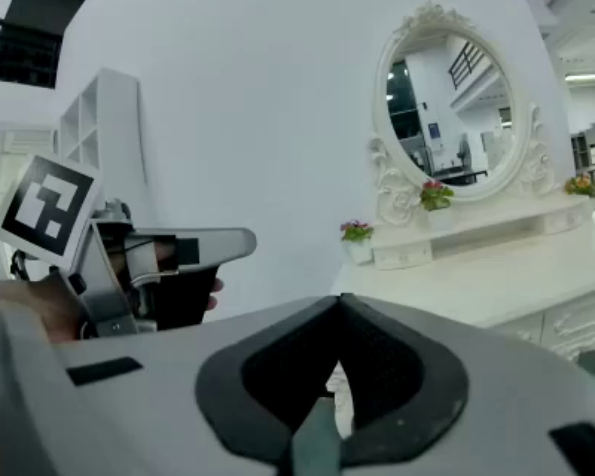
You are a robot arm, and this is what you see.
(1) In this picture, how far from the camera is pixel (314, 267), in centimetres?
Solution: Pixel (314, 267) sits about 88.5 centimetres away.
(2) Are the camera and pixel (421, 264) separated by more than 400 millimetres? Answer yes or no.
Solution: Yes
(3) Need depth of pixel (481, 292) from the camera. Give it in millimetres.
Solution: It's about 392 millimetres away.
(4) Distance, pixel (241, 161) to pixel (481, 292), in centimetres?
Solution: Looks like 89.6 centimetres.
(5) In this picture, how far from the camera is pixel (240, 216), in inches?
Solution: Around 37.4 inches.
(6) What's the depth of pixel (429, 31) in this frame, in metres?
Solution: It's about 0.465 metres away.
